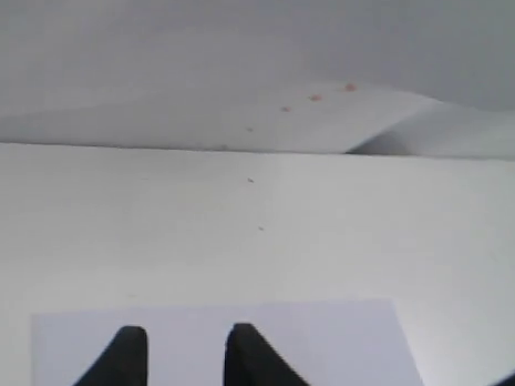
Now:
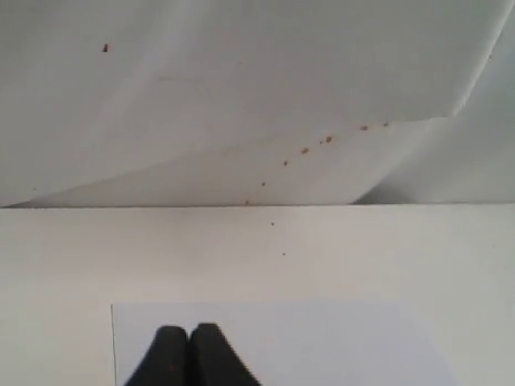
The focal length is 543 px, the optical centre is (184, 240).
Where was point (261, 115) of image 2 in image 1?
[272, 51]
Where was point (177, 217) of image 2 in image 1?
[130, 165]
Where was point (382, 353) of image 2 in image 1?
[366, 380]
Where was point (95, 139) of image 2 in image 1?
[19, 59]
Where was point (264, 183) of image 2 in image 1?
[249, 128]
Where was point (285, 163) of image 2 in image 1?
[283, 108]
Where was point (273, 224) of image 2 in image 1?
[250, 180]
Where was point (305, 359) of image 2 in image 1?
out of view
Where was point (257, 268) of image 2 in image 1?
[229, 253]
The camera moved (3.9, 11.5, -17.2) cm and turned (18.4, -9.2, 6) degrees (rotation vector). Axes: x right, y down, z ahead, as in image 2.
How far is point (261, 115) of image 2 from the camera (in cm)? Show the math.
Same point in image 1: (272, 51)
Lens distortion: small
Corrected for the turn = (272, 51) rotated by (-18.4, 9.2, -6) degrees = (346, 217)
Shift in y = 217 - 115 = 102 px
Pixels from centre = 217 - 240 = -23 px
Depth = (focal length × move down - pixels from centre × move ahead) / shift = (543 × 11.5 - (-23) × (-17.2)) / 102 = (6244.5 - 395.6) / 102 = 5848.9 / 102 = 57.3 cm
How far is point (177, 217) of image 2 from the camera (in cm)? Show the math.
Same point in image 1: (130, 165)
Lens distortion: small
Corrected for the turn = (130, 165) rotated by (-18.4, 9.2, -6) degrees = (220, 343)
Shift in y = 343 - 217 = 126 px
Pixels from centre = 343 - 240 = 103 px
Depth = (focal length × move down - pixels from centre × move ahead) / shift = (543 × 11.5 - 103 × (-17.2)) / 126 = (6244.5 - (-1771.6)) / 126 = 8016.1 / 126 = 63.6 cm
